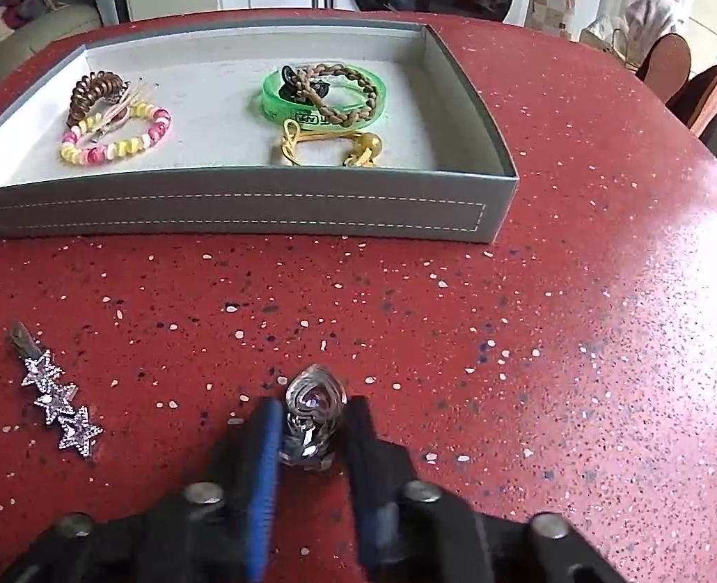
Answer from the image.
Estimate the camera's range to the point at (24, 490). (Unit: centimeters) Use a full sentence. The depth of the point at (24, 490) is 9.9 centimeters.
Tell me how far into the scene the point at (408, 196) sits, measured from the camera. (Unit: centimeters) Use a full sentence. The distance between the lens and the point at (408, 196) is 16.1 centimeters.
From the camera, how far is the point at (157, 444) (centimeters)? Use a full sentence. The point at (157, 444) sits 11.8 centimeters from the camera.
